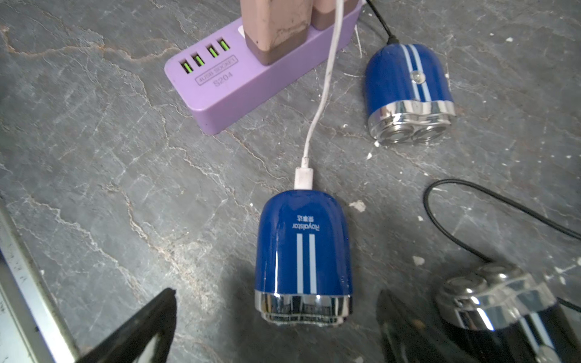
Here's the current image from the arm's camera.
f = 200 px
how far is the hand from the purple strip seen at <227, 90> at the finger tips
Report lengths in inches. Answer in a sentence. The purple strip seen at <227, 90> is located 4.8 in from the end effector's fingertips.
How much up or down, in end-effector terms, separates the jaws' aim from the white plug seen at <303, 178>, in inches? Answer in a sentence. To line the gripper up with the white plug seen at <303, 178> in its own frame, it must move 1.1 in up.
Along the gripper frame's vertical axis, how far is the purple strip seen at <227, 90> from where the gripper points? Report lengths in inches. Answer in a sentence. The up/down offset of the purple strip seen at <227, 90> from the tool axis, in the gripper's frame, is 3.1 in up.
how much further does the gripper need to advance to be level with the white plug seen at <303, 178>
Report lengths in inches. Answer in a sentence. The approach depth from the fingertips to the white plug seen at <303, 178> is about 2.4 in.
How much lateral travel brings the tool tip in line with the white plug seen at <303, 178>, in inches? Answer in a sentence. Taken left-right from the claw, the white plug seen at <303, 178> is located 0.6 in right.
